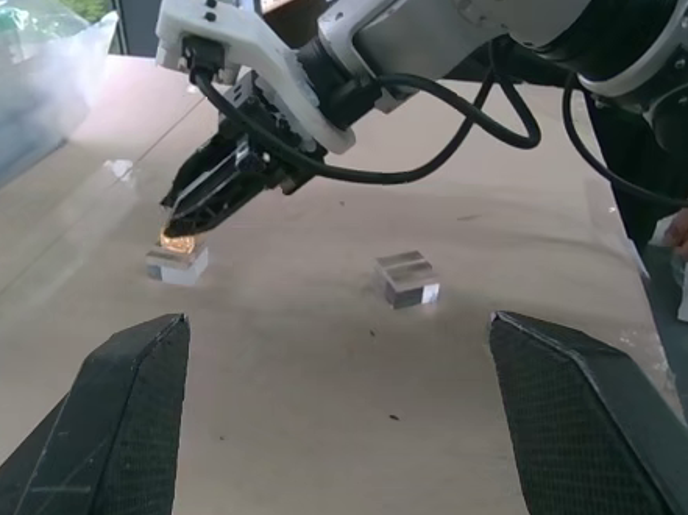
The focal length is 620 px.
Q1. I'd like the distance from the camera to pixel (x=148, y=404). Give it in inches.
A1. 2.9 inches

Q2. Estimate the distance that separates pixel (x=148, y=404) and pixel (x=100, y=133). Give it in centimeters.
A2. 53.7 centimeters

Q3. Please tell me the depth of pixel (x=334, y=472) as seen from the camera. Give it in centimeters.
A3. 25.5 centimeters

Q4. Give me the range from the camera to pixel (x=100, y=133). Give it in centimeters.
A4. 55.4 centimeters

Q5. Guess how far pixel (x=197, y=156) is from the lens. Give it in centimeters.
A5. 33.4 centimeters

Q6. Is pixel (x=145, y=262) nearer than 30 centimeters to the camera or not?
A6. No

